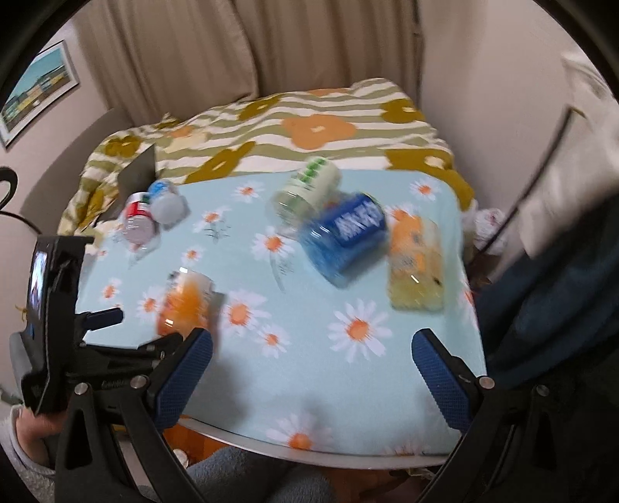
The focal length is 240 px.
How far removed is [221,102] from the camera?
121.8cm

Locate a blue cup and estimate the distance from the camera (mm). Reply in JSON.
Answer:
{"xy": [344, 240], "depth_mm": 235}

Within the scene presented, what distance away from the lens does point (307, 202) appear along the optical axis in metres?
0.27

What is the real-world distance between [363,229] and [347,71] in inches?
58.49

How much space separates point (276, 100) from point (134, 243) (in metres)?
1.03

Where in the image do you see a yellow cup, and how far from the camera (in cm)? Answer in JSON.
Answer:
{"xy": [416, 267], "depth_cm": 20.2}

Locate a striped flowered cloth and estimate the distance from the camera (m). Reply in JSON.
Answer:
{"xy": [310, 128], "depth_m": 0.830}

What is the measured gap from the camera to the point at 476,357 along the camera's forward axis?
150 mm

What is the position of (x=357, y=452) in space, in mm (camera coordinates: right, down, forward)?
(44, 175, 165)

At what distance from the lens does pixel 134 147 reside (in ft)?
3.05

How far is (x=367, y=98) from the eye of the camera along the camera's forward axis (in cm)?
95.7

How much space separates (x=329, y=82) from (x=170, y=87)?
110.0 centimetres

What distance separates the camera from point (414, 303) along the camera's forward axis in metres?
0.23

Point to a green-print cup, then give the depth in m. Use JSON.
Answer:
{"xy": [306, 194], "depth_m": 0.275}

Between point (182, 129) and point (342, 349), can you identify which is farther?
point (182, 129)

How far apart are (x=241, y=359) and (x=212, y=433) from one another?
0.09 metres

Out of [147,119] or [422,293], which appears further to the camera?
[147,119]

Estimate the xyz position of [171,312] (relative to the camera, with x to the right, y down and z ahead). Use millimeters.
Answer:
(-143, 50, 212)

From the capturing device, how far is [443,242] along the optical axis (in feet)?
0.79

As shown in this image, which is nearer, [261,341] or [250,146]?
[261,341]

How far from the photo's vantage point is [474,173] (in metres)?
0.70
